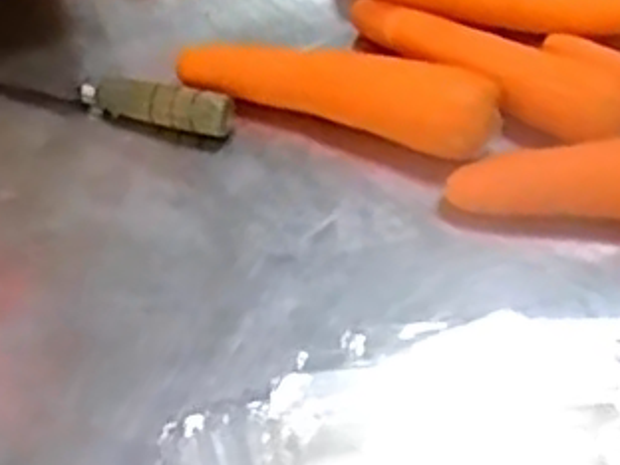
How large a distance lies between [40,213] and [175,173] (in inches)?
3.29

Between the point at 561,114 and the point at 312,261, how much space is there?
0.177 metres

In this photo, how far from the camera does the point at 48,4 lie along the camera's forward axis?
2.468 ft

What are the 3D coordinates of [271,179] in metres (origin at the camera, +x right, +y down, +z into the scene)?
(-0.023, -0.032, 0.688)

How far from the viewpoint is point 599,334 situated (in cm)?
62.3

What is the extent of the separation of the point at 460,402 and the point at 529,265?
0.349 ft

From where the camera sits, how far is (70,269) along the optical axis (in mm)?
657

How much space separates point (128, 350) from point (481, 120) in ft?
0.796

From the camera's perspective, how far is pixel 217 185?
2.243ft

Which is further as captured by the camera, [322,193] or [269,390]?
[322,193]

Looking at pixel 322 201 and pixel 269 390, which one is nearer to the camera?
pixel 269 390

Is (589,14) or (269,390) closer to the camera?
(269,390)

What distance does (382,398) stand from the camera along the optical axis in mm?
592

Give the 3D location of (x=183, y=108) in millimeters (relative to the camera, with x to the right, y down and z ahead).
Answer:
(-77, -76, 693)

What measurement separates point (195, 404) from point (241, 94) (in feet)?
0.649

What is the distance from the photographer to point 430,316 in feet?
2.091

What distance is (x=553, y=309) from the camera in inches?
25.11

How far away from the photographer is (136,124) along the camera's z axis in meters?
0.713

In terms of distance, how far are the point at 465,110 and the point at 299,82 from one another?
10.2cm

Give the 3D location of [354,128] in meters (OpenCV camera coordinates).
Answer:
(0.027, -0.063, 0.685)

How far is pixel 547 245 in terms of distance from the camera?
26.08 inches
